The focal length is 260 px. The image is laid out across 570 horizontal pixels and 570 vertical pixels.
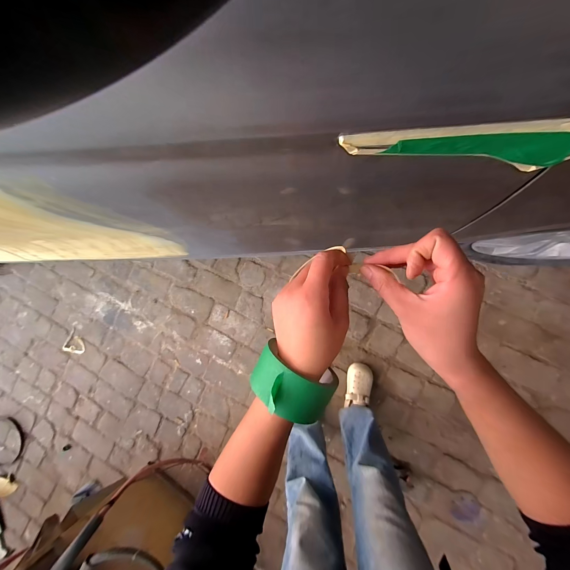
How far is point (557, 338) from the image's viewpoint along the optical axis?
3.438ft

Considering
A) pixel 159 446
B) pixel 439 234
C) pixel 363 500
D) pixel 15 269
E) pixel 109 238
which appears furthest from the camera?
pixel 15 269

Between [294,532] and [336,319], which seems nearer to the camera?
[336,319]

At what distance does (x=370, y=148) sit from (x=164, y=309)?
131.7 cm

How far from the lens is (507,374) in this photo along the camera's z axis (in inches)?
39.90

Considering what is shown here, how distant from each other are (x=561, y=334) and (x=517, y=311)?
0.184 m

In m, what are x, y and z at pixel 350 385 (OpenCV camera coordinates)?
(0.274, 0.424, 1.097)

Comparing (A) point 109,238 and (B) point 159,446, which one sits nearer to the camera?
(A) point 109,238

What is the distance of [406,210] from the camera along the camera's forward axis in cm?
118.5

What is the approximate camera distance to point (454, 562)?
106.9 centimetres

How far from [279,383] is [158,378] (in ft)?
4.181

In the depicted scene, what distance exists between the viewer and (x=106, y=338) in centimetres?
137.8

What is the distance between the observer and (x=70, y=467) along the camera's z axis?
1361 millimetres

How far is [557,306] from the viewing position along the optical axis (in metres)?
1.039

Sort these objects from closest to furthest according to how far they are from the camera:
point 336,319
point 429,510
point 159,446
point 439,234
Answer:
1. point 439,234
2. point 336,319
3. point 429,510
4. point 159,446

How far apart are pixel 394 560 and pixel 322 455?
384 millimetres

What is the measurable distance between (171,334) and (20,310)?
996 millimetres

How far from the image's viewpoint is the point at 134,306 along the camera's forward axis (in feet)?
4.506

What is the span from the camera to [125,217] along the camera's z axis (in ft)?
1.453

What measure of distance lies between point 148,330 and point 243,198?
82.1cm

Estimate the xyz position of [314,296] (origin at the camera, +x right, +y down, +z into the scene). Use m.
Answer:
(0.027, 0.011, 0.235)

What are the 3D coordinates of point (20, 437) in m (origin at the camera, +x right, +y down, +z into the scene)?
(-1.449, 0.834, 1.424)
